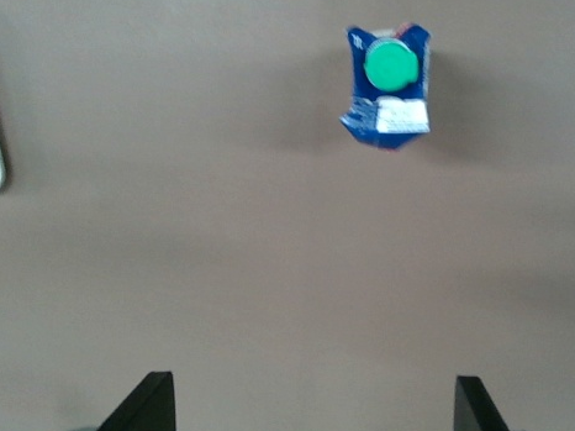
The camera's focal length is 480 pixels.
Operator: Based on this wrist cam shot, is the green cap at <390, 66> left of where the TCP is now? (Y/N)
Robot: N.
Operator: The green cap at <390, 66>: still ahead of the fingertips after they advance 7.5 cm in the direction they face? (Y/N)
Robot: Y.
